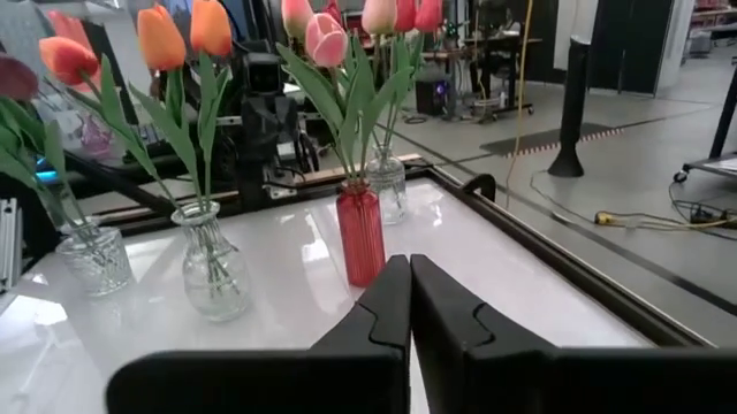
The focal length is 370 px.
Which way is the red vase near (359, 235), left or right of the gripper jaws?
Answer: Left
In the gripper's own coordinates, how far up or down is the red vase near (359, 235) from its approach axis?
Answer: 0.129 m down
